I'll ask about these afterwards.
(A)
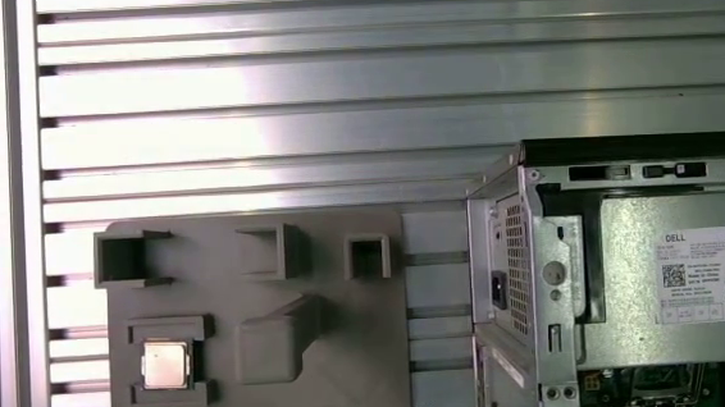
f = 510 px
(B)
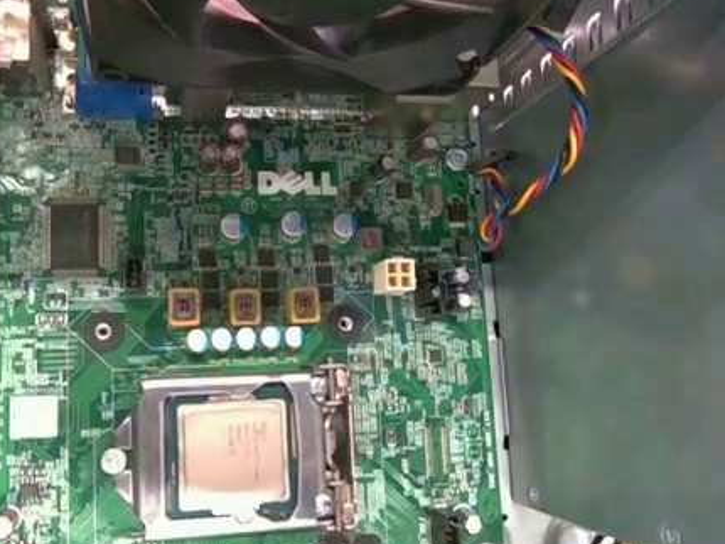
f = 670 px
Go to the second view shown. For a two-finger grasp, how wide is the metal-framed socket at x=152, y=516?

5.9 cm.

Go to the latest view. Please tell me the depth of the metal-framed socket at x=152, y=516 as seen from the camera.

19.4 cm.

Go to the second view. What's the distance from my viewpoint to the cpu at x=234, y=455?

19.8 cm.

